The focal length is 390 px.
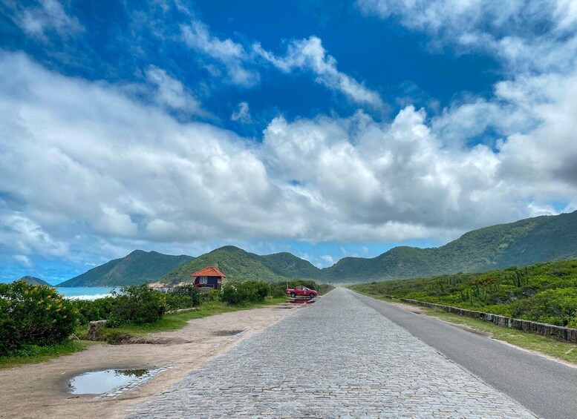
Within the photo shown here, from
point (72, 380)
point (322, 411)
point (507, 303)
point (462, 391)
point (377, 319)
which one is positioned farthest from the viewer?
point (507, 303)

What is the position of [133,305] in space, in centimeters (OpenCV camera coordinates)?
(-699, 431, 1750)

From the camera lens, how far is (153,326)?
1753cm

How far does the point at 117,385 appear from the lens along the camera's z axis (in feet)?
26.5

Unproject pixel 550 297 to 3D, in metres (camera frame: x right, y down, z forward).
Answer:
(14.20, 4.79, 21.06)

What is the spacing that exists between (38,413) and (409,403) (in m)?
5.84

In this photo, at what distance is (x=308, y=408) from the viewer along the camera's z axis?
19.1ft

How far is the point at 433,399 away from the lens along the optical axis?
21.0ft

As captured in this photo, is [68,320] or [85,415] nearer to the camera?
[85,415]

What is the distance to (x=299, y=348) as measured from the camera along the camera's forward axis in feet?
39.1

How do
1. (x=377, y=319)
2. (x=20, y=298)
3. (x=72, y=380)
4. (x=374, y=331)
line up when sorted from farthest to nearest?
(x=377, y=319)
(x=374, y=331)
(x=20, y=298)
(x=72, y=380)

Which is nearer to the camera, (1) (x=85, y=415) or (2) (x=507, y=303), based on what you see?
(1) (x=85, y=415)

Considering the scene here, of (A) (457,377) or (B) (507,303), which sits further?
(B) (507,303)

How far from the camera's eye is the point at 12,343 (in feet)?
34.1

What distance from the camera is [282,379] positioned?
7.79 m

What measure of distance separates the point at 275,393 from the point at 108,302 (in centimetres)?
1364

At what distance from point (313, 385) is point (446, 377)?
2955mm

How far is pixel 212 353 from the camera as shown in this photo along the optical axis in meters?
11.8

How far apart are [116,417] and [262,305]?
3367 cm

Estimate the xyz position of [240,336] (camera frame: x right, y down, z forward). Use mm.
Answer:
(-1977, 5282, 16172)

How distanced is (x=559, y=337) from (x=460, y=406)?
11.1 m

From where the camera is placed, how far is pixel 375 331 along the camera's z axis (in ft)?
52.2

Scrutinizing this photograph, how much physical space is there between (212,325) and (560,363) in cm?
1497
